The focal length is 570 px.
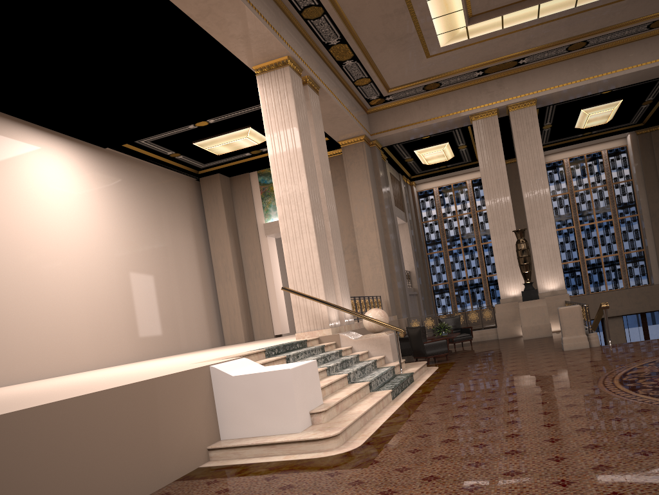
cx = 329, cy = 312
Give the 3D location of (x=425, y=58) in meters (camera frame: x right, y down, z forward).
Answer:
(2.39, -6.32, 14.11)

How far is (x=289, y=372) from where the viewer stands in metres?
5.83

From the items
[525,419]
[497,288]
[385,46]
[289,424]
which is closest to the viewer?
[525,419]

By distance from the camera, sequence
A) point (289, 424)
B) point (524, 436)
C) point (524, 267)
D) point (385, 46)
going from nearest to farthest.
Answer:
point (524, 436) → point (289, 424) → point (385, 46) → point (524, 267)

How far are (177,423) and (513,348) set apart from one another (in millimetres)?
9067

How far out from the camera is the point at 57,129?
1257cm

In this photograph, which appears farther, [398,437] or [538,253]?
[538,253]

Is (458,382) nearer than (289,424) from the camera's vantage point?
No

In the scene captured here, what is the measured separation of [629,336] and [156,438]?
67.6 ft

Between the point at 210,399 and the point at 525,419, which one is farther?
the point at 210,399

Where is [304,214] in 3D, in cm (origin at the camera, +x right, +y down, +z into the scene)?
(-49, -187, 1089)

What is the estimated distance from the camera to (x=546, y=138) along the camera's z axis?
2039 centimetres

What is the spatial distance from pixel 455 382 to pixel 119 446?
5485mm

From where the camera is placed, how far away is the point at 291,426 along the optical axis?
19.2ft

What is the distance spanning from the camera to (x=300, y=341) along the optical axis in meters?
9.91

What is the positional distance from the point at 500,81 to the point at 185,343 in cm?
1143

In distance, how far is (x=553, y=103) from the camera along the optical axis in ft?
52.9

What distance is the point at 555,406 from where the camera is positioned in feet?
19.2

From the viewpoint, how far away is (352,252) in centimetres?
1728

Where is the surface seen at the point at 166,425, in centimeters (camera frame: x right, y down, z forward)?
(-151, 104, 524)

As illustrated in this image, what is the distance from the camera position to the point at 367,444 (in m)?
5.48

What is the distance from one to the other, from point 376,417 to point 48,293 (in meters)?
8.23

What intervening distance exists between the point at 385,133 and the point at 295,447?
1307cm
